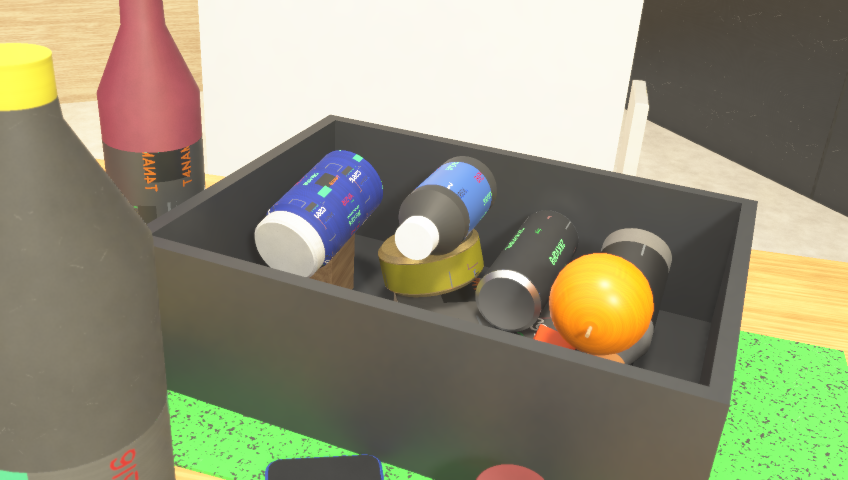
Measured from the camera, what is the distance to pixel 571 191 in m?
0.755

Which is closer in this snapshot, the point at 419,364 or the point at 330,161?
the point at 419,364

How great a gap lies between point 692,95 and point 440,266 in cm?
296.7

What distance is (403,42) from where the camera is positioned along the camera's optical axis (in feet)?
5.551

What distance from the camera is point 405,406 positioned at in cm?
54.7

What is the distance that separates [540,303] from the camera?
0.647 m

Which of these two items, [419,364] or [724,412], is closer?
[724,412]

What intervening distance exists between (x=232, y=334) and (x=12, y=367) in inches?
10.54

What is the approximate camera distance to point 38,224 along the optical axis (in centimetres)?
30.5

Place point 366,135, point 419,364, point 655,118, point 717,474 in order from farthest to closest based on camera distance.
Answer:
point 655,118
point 366,135
point 717,474
point 419,364

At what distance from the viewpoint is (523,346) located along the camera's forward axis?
0.495 meters

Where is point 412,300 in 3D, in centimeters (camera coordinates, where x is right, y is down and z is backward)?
(-0.9, 5.0, -70.0)

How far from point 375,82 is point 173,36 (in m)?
1.990

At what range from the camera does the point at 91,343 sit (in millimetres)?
322

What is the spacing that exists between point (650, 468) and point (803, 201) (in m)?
2.737

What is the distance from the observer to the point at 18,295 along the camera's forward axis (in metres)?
0.302

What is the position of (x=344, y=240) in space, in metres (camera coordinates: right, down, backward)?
(-0.063, 0.000, -0.677)
